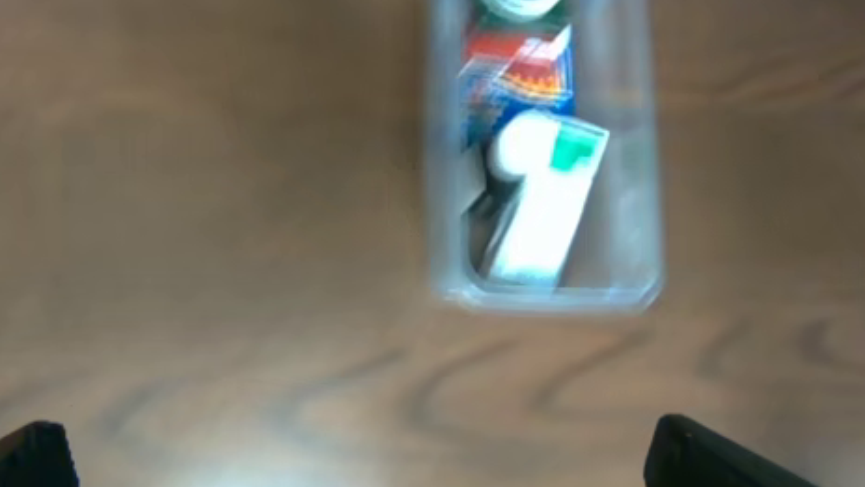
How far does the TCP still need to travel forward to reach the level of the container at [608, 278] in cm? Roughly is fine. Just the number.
34
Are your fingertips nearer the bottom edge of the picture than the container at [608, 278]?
yes
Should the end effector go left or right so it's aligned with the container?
right
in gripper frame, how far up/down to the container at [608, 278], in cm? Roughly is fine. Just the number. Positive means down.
16
